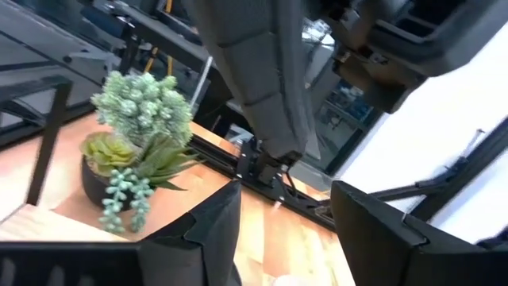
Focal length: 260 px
Measured along the approach axis, the fingertips are short of the green potted plant located at (140, 143) by 9.5 in.
In the wrist view, the vertical jog that puts the tool tip in line with the raised slide located at (254, 79) is 1.8 in up.
For alignment with the green potted plant located at (140, 143), the direction of travel is left.
